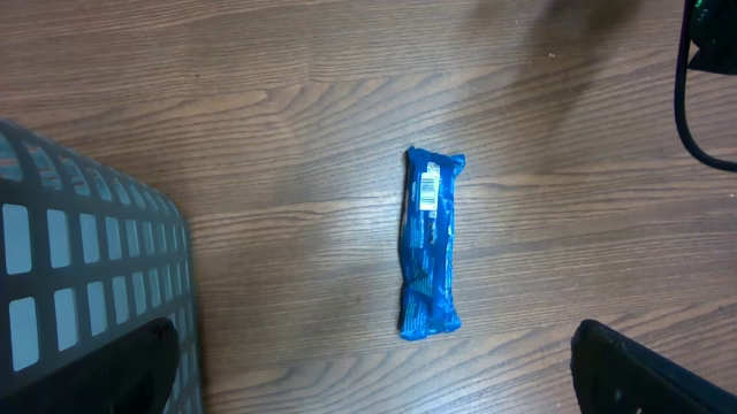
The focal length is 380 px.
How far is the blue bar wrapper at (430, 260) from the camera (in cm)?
38.0
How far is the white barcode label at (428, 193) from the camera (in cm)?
38.0
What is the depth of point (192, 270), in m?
0.376
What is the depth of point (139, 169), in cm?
38.0
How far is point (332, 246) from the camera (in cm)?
38.7
